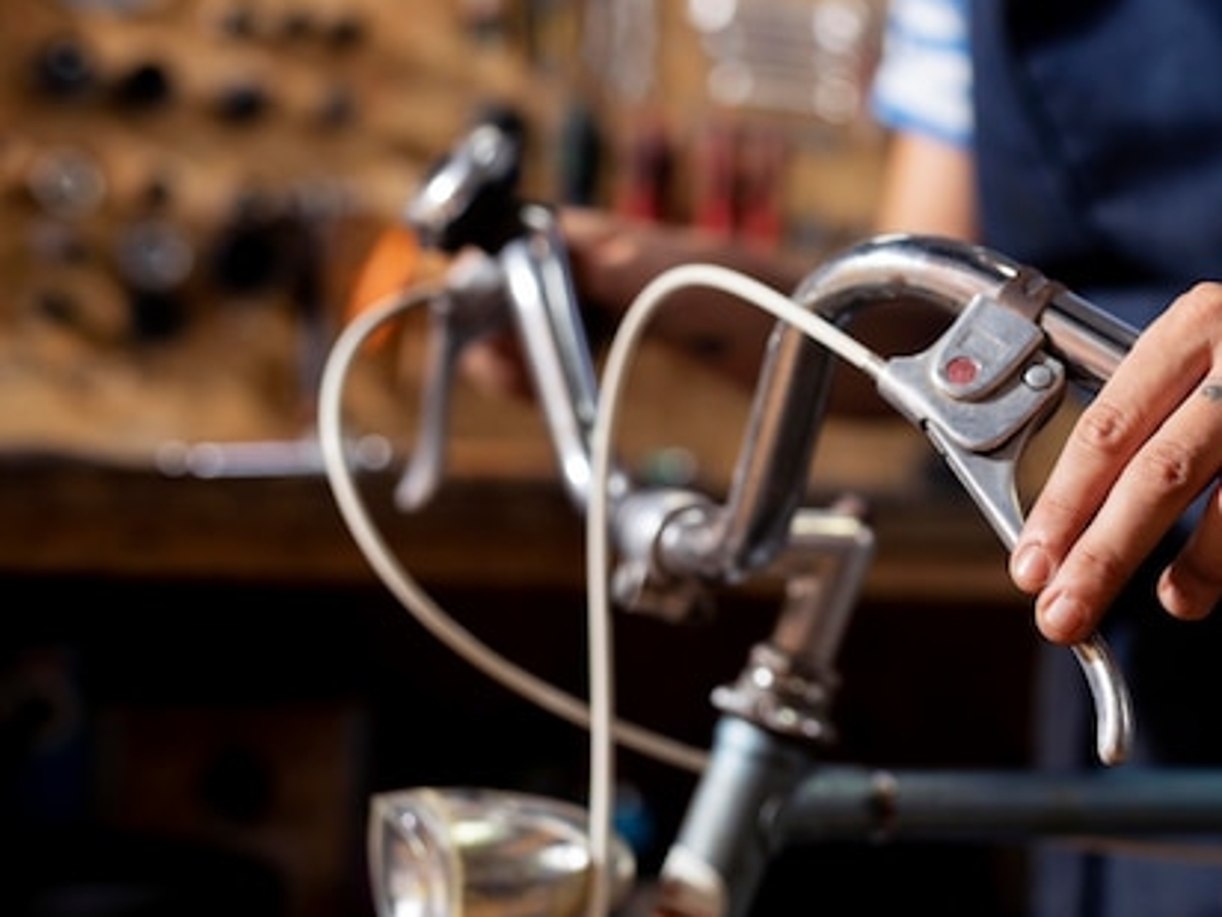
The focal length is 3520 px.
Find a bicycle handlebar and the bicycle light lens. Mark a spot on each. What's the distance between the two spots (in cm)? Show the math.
Bicycle handlebar: pixel (793, 384), depth ≈ 127.2 cm
Bicycle light lens: pixel (479, 876), depth ≈ 127.1 cm
Offset in the image plane ≈ 21.1 cm
Depth offset = 127.2 - 127.1 = 0.1 cm
Straight-line distance = √(offset in the image plane² + depth offset²) = √(21.1² + 0.1²) = 21.1 cm
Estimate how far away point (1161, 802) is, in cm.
154.7
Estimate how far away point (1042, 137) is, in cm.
176.0
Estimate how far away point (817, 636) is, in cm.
137.2
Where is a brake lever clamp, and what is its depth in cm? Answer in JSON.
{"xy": [992, 440], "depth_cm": 110.7}
